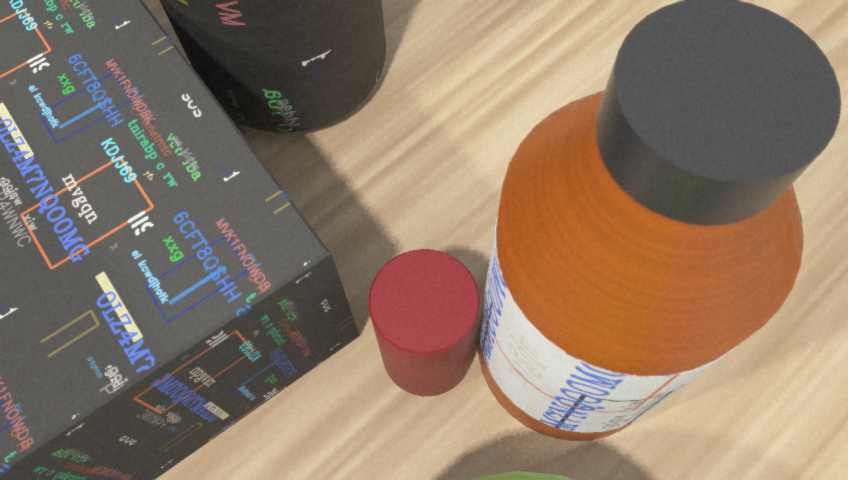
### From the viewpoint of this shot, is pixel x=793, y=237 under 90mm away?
no

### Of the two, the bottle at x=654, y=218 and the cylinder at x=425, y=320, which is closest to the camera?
bottle

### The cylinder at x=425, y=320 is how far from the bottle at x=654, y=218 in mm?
75

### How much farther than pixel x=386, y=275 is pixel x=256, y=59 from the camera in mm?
30

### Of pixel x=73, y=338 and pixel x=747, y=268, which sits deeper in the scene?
pixel x=73, y=338

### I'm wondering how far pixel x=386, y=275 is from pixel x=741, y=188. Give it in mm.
97

